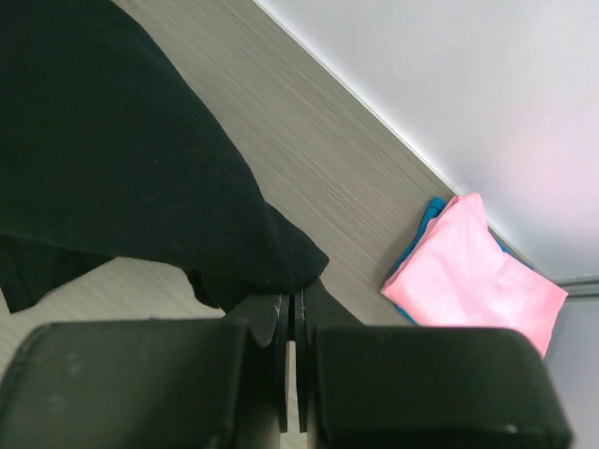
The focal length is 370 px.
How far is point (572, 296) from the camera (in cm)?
62.2
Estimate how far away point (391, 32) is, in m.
0.497
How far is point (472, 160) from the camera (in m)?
0.572
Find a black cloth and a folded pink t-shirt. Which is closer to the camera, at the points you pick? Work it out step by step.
Black cloth: pixel (122, 178), depth ≈ 19.4 cm
Folded pink t-shirt: pixel (477, 270), depth ≈ 53.2 cm
Depths: 19.4 < 53.2
Closer: black cloth
